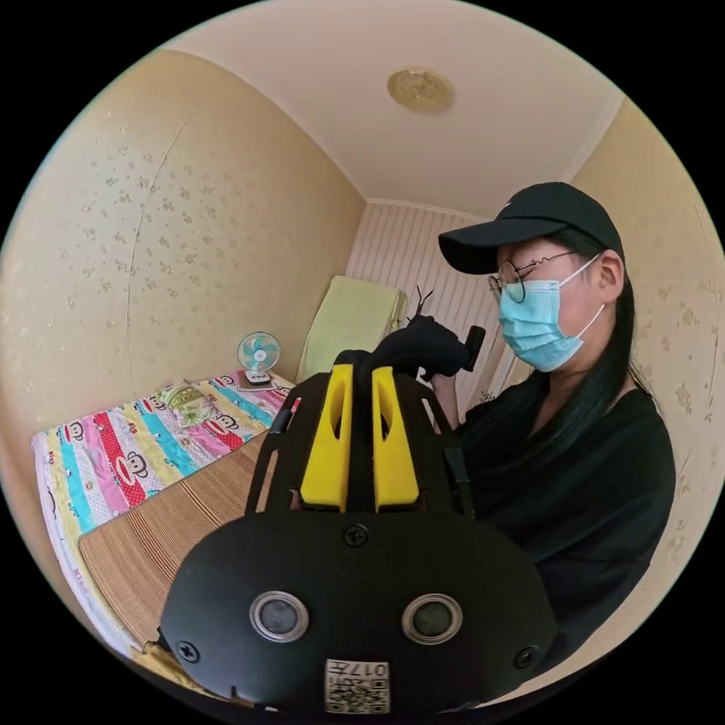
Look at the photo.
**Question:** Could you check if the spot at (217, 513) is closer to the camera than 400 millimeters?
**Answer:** no

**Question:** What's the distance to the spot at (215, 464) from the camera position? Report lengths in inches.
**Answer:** 35.8 inches

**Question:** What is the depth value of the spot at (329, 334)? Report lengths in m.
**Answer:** 2.599 meters

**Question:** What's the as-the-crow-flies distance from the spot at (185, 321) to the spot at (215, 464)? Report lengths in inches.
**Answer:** 40.0 inches

